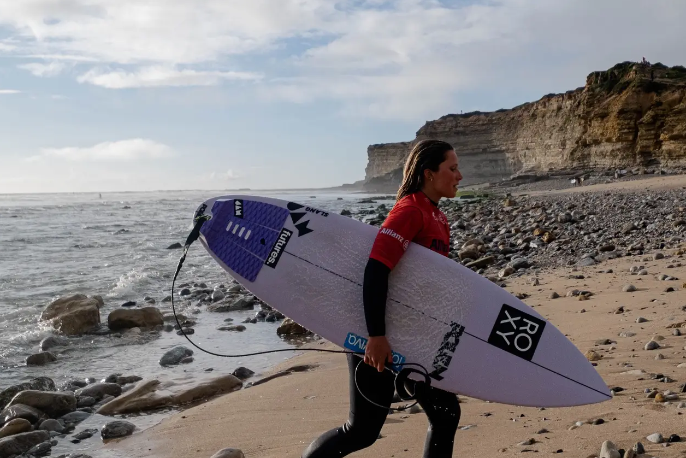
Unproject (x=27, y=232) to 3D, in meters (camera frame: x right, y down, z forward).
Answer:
(-10.95, 0.09, 23.00)

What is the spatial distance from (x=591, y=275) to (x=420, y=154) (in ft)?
20.4

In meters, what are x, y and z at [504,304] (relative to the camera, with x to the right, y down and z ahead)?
(0.80, 0.37, 3.23)

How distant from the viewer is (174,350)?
23.9 feet

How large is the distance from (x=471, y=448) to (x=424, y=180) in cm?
162

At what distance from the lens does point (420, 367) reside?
2.90m

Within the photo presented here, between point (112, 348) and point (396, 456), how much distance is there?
16.9ft

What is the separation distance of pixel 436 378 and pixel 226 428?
244 centimetres

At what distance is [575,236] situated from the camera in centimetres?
1227

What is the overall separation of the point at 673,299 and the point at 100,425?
512 centimetres

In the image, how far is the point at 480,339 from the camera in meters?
3.16

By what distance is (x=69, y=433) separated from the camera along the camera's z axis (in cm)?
514

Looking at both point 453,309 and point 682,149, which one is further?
point 682,149

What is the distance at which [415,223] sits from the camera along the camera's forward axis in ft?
8.99

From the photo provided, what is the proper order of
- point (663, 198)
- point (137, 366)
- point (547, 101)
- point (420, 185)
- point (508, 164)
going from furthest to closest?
point (508, 164), point (547, 101), point (663, 198), point (137, 366), point (420, 185)

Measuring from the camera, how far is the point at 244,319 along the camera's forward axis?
911cm

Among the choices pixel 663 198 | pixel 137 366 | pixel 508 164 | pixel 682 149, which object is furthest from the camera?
pixel 508 164

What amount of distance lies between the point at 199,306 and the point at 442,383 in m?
7.77

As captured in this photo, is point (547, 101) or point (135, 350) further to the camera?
point (547, 101)

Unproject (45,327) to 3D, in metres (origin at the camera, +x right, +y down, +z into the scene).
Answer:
(-3.84, 1.27, 8.61)

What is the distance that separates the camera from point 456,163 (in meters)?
2.79

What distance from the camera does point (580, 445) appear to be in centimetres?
325

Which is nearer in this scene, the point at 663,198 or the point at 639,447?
the point at 639,447
